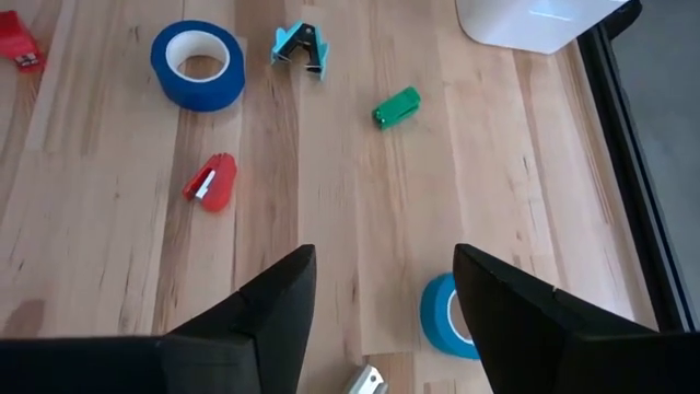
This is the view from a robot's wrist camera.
Operator: Give the two-axis move, ignoring depth, that centers the gripper on the green stapler near (396, 106). Report lengths in mm.
Robot: 21 millimetres right, then 23 millimetres up
Operator: Is the gripper lined up with the red stapler near (210, 182) to within 40 millimetres? (yes/no)
Robot: no
Operator: In the wrist camera image, does the gripper need to move up or down to point straight at the teal stapler remover near (300, 44)?
Robot: up
Operator: How far to the side of the end effector does the blue tape roll near (197, 66) lie in mm?
Robot: 135 millimetres left
Operator: Lateral shift needed to align the end effector with the teal stapler remover near (300, 44) in mm?
Robot: 58 millimetres left
